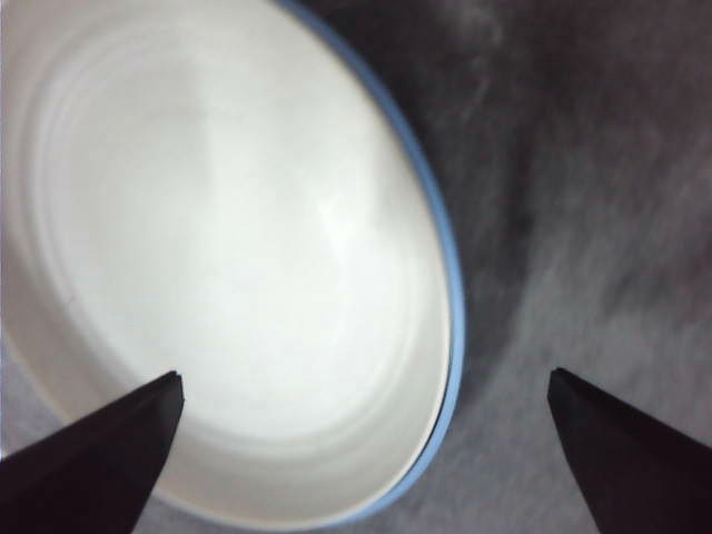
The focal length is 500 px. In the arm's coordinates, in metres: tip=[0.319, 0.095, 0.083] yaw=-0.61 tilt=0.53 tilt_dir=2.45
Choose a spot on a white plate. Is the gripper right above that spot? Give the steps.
White plate: pixel (218, 219)
Where the gripper would land: (431, 326)
Error right in the picture: about -0.093 m
Error up in the picture: about 0.021 m
Picture right, in the arm's axes = (cos(yaw), sin(yaw)) = (cos(-0.61), sin(-0.61)) = (0.820, -0.573)
Picture up, in the arm's axes = (-sin(yaw), cos(yaw)) = (0.573, 0.820)
Move = error right * picture right + error up * picture up = -0.093 * (0.820, -0.573) + 0.021 * (0.573, 0.820) = (-0.064, 0.071) m
Target = tip + move = (0.319, 0.095) + (-0.064, 0.071) = (0.255, 0.166) m
Distance to move = sqrt((-0.064)^2 + 0.071^2) = 0.096 m
Lined up (within 0.02 m)? 0.096 >= 0.02, so no
